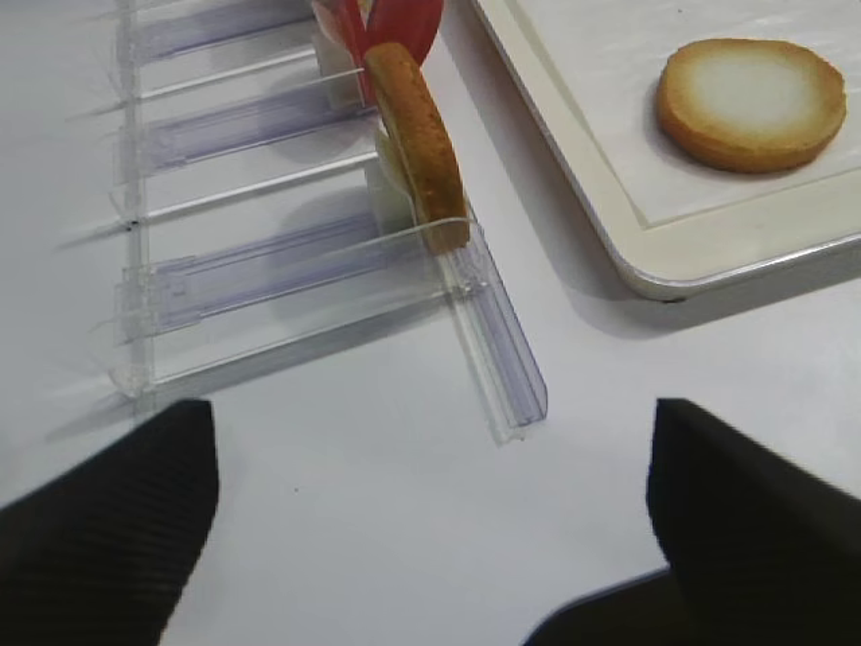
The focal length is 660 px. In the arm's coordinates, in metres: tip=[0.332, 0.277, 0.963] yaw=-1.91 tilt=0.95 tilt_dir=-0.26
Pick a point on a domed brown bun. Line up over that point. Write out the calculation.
Domed brown bun: pixel (420, 135)
Where the gripper would land: (478, 588)
Error right in the picture ≈ -0.012 m
Error up in the picture ≈ 0.156 m
Picture right, in the arm's axes = (cos(yaw), sin(yaw)) = (cos(-1.91), sin(-1.91)) = (-0.333, -0.943)
Picture up, in the arm's axes = (-sin(yaw), cos(yaw)) = (0.943, -0.333)
Move = error right × picture right + error up × picture up = -0.012 × (-0.333, -0.943) + 0.156 × (0.943, -0.333) = (0.151, -0.041) m
Goal = tip + move = (0.332, 0.277) + (0.151, -0.041) = (0.483, 0.236) m
Length of the move = √(0.151² + (-0.041)²) = 0.156 m
Lined up to begin with (within 0.02 m)? 0.156 ≥ 0.02, so no
